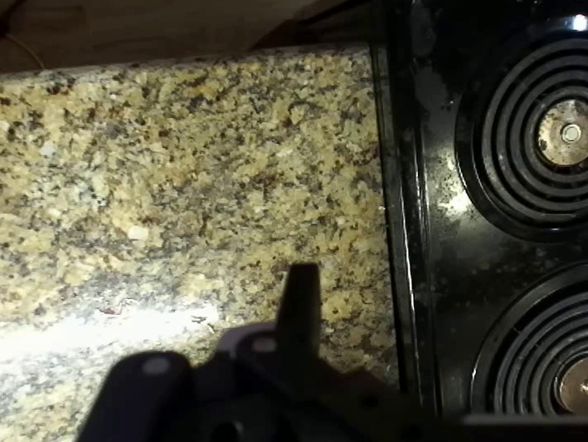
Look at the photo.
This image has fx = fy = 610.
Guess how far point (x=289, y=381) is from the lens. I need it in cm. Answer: Approximately 10.5cm.
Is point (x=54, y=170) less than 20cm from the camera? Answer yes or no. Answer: No.
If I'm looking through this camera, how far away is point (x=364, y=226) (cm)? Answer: Approximately 55.4cm.
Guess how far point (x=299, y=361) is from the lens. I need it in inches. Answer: Approximately 4.4in.
